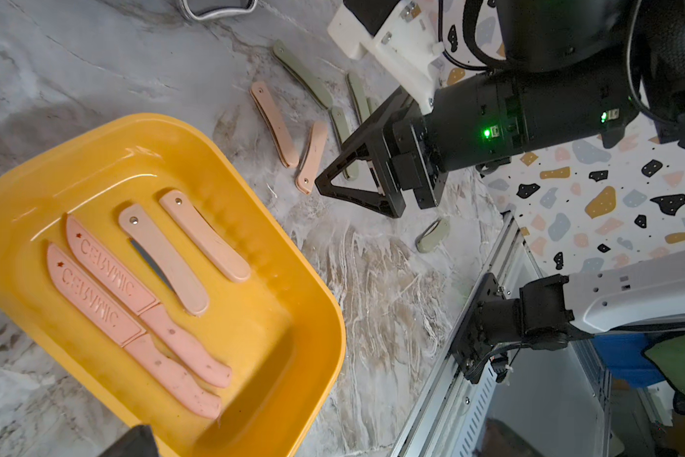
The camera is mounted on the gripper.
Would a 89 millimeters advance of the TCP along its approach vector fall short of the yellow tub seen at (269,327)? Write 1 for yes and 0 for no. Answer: 1
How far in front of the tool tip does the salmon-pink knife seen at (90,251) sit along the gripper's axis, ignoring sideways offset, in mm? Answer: about 151 millimeters
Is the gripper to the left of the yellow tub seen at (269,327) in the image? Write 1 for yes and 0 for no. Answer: 0
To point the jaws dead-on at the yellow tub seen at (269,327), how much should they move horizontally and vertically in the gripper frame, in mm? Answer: left: 46 millimeters; down: 116 millimeters
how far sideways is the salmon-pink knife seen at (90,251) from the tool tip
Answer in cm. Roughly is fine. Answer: left: 16 centimeters
